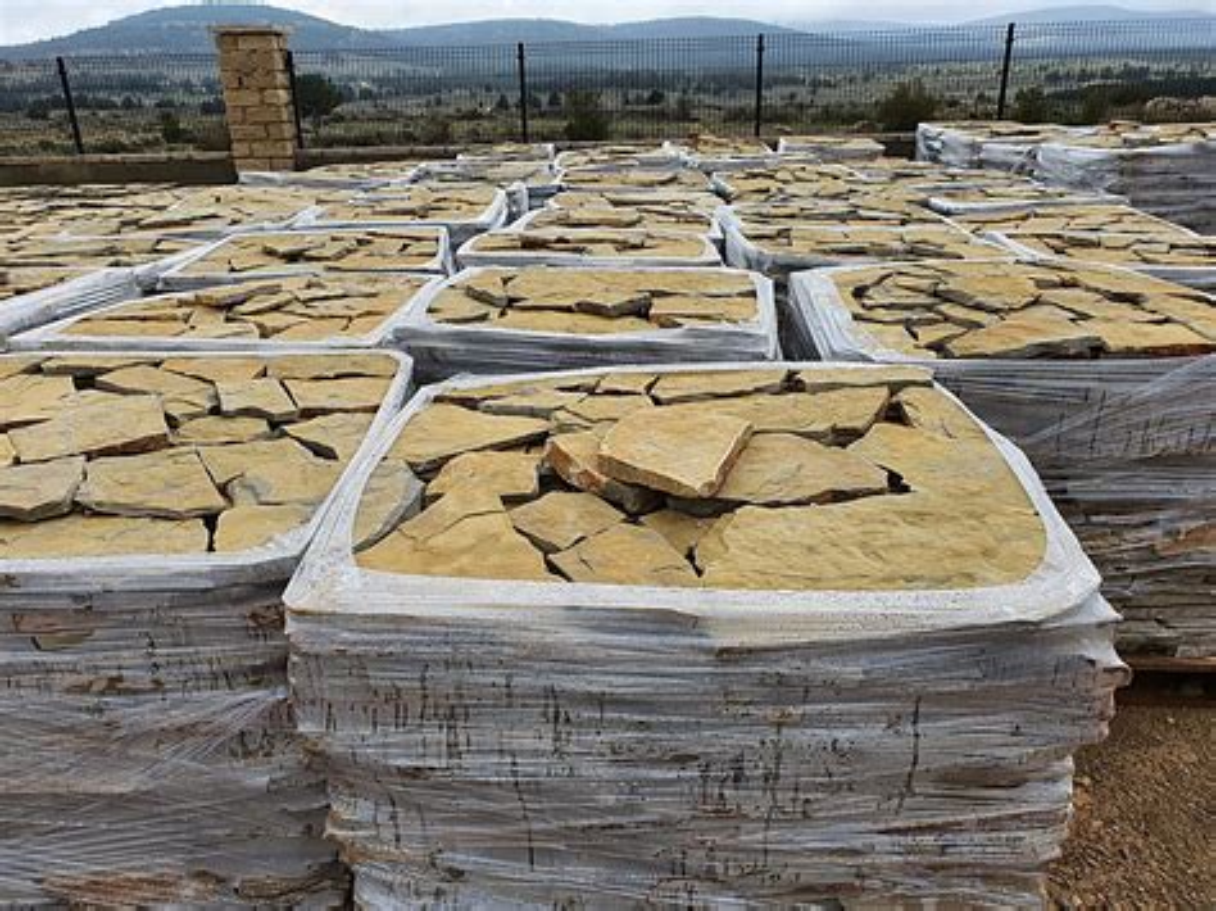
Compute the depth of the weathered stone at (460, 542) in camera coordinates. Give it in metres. 1.92
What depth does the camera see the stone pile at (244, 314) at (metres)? 3.14
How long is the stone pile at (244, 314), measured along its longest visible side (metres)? 1.08
